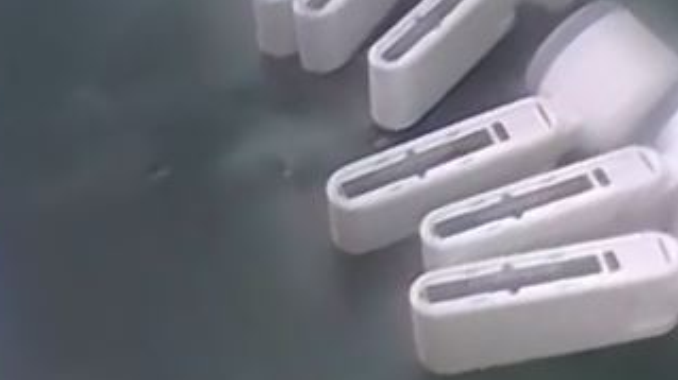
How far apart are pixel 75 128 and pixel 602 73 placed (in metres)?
0.233

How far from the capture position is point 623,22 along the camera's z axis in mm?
493

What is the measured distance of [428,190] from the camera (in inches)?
18.40

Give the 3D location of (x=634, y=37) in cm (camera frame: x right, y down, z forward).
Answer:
(12.3, -6.4, 49.2)

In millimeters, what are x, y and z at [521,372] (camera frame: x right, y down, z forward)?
(66, 66, 434)

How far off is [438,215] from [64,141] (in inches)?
6.72

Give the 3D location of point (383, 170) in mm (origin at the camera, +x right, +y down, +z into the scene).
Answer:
(18, -8, 471)

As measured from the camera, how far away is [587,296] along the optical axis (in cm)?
43.0

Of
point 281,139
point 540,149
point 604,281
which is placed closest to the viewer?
point 604,281

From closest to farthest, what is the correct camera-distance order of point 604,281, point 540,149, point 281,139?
point 604,281 < point 540,149 < point 281,139

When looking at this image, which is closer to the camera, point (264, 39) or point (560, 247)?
point (560, 247)

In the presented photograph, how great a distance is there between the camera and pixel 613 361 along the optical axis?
0.436 meters

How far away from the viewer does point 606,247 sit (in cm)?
44.1

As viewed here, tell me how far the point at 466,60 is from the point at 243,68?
0.380 ft

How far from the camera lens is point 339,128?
20.95 inches

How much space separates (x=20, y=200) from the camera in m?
0.517

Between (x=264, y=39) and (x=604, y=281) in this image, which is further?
(x=264, y=39)

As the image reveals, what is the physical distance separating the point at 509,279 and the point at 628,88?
105 mm

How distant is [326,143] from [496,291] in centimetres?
12.9

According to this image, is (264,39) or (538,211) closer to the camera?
(538,211)

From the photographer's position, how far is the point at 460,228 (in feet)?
1.496

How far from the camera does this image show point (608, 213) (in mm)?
461

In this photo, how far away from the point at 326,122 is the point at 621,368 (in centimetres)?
17.5
